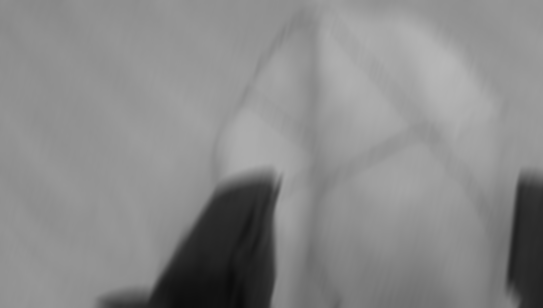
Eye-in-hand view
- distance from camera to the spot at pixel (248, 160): 14 cm.
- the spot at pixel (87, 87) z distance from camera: 22 cm.
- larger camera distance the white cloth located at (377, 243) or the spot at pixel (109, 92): The spot at pixel (109, 92).
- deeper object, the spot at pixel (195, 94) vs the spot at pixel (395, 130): The spot at pixel (195, 94).
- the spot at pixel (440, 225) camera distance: 12 cm.
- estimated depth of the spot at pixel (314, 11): 16 cm.
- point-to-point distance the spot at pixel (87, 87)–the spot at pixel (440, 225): 15 cm.
